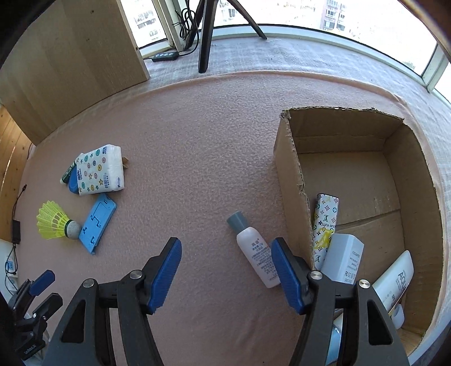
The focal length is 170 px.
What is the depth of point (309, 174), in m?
0.16
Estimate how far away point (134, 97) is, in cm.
24.2
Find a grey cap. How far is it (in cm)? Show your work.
Location: (237, 221)
Endpoints: (232, 214), (243, 230)
Size in the image = sqrt((243 - 232)^2 + (230 - 214)^2) = 19 px
Actual size: about 1.6 cm
Distance from the camera = focal length * actual size / size in the image = 170 * 1.6 / 19 = 14.3 cm
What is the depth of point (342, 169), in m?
0.16
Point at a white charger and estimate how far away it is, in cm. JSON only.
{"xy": [345, 250], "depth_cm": 11.5}
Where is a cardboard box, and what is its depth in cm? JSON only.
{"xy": [364, 158], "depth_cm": 15.5}
